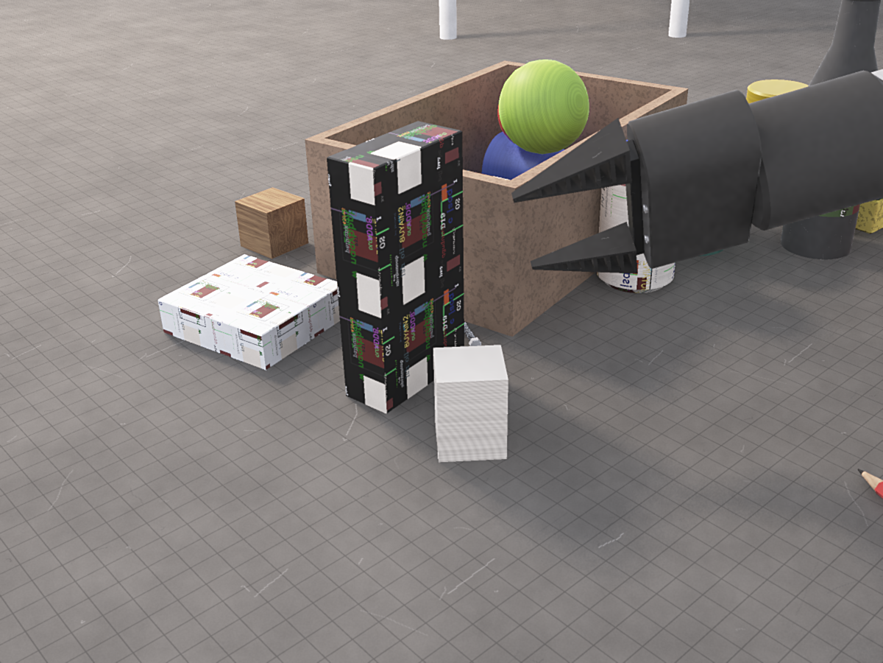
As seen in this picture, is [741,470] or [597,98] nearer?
[741,470]

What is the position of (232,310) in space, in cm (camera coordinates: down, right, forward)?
(-1.6, -15.6, 71.6)

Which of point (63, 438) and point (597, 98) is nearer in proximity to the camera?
point (63, 438)

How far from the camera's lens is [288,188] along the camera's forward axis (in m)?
1.015

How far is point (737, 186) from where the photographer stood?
1.676 feet

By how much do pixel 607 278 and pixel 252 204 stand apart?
0.321 metres

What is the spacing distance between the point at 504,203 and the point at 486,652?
1.084 feet

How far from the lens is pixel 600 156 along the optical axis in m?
0.490

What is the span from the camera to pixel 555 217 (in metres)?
0.738

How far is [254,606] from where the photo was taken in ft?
1.626

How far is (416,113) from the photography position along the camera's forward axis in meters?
0.871

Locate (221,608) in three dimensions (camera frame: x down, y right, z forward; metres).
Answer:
(0.142, -0.113, 0.495)

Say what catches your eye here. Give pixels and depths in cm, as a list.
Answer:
- cube (271,222): 85.0 cm

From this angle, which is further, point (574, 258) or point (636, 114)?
point (636, 114)

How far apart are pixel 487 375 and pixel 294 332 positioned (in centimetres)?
19.6

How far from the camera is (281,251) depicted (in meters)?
0.870

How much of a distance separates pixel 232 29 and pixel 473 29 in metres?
0.428

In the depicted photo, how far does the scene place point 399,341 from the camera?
63.2 centimetres
